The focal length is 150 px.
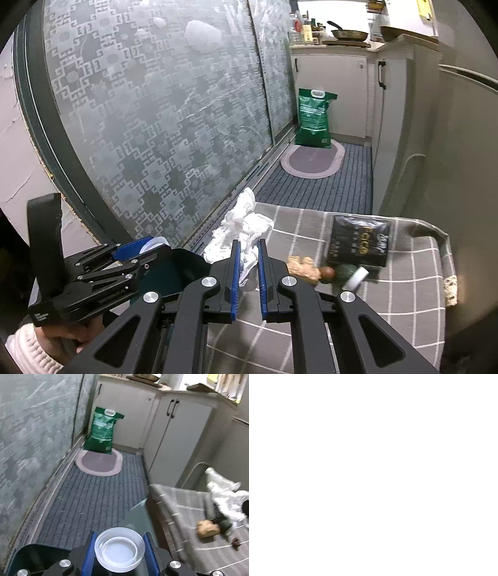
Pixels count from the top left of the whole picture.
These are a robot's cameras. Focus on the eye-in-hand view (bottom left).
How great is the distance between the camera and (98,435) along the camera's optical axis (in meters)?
1.295

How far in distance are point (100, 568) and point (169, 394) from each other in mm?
1219

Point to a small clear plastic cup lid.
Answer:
(120,549)

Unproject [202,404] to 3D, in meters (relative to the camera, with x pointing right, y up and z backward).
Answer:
(0.354, 0.335, -0.557)

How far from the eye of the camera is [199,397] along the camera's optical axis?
591mm

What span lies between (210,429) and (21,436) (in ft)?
2.218

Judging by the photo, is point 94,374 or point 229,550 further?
point 94,374

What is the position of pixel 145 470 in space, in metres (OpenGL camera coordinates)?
(0.182, 0.041, -1.300)

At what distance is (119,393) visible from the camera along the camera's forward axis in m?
1.208

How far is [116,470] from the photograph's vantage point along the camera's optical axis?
1.178 metres

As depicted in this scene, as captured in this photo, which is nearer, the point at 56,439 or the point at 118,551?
the point at 118,551

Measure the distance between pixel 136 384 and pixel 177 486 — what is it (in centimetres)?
102.7

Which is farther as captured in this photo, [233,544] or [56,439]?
[56,439]

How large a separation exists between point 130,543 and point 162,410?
48.07 inches

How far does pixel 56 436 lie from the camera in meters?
0.663

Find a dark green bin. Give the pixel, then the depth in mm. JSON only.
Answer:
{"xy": [36, 553], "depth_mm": 270}

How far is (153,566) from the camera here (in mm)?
75

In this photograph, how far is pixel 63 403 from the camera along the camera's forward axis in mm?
620

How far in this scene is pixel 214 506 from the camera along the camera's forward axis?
23.2 cm
